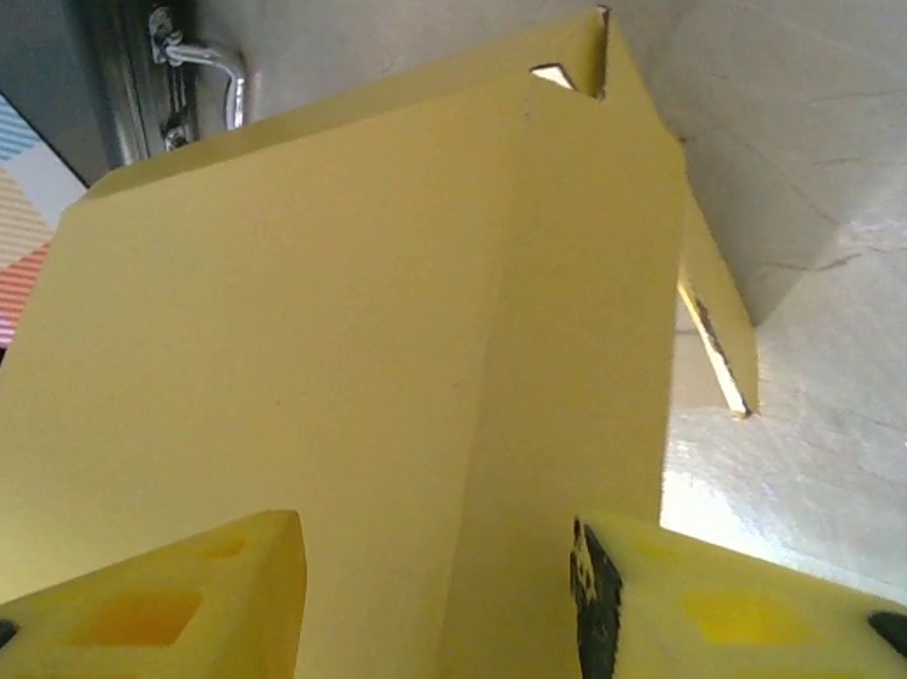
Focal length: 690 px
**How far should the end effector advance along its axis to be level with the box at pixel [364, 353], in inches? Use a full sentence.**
Only counting the approach direction, the box at pixel [364, 353] is forward of the fingertip plane by 1.3 in.

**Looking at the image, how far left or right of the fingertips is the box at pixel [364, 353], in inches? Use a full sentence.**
I need to move sideways to line up with the box at pixel [364, 353], and the move is 0.5 in left.

